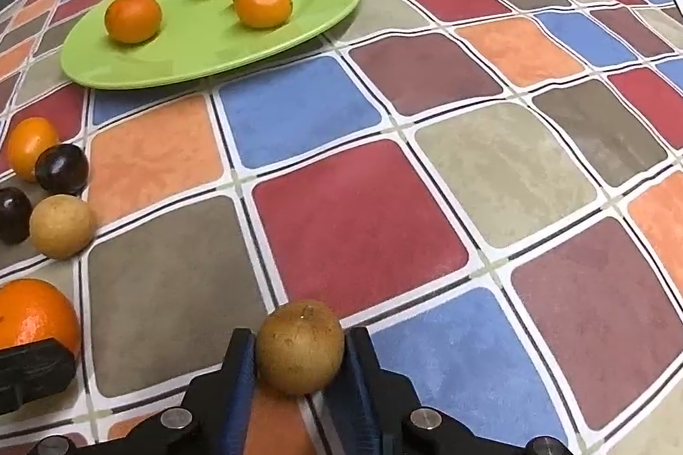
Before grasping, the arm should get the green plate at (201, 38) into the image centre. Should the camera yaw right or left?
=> left
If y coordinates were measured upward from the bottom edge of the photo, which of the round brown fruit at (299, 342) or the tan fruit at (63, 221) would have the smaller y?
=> the round brown fruit
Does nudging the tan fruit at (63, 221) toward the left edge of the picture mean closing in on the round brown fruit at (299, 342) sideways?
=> no
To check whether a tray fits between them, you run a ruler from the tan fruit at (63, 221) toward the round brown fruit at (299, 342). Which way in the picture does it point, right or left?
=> right
